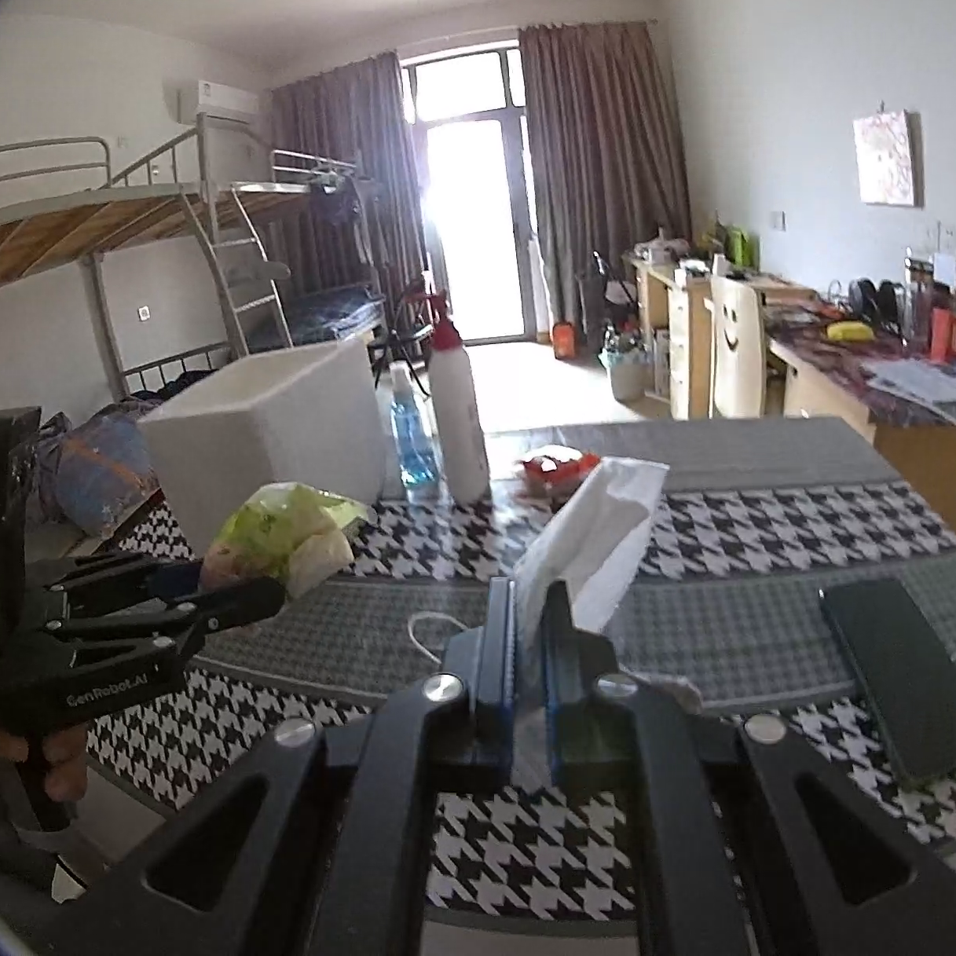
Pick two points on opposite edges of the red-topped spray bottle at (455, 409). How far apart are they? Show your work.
True size ≈ 19.4 cm
Endpoints: (437, 294), (471, 501)
Size in the image = sqrt((471 - 437)^2 + (501 - 294)^2) = 210 px
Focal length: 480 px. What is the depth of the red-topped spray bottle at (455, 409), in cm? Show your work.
Distance from the camera = focal length * true size / size in the image = 480 * 19.4 / 210 = 44.3 cm
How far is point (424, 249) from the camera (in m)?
3.510
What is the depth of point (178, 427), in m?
0.315
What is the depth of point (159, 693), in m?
0.116
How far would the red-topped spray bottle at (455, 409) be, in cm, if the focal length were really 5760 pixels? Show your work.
Distance from the camera = focal length * true size / size in the image = 5760 * 19.4 / 210 = 532.1 cm
